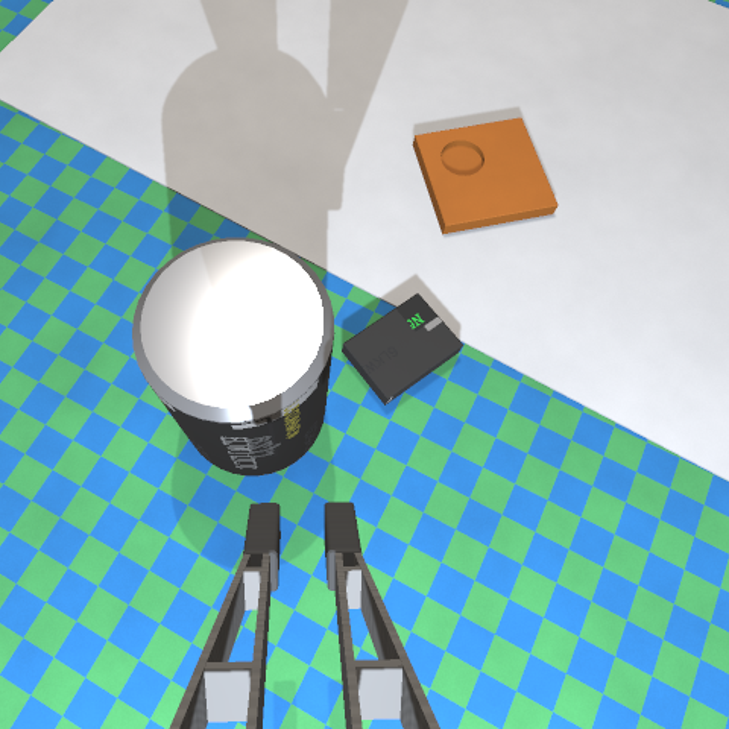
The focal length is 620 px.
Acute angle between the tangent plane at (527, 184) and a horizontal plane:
0 degrees
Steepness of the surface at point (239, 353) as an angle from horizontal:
0 degrees
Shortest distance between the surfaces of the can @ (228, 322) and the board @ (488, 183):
11.3 cm
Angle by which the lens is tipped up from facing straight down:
21 degrees
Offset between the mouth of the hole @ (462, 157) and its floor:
0.4 cm
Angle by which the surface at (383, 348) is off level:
0 degrees
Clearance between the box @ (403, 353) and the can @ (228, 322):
1.9 cm
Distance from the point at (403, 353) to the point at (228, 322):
12.7 cm
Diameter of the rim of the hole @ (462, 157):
2.6 cm
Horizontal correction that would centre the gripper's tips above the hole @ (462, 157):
24.4 cm
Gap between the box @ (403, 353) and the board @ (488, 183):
4.8 cm
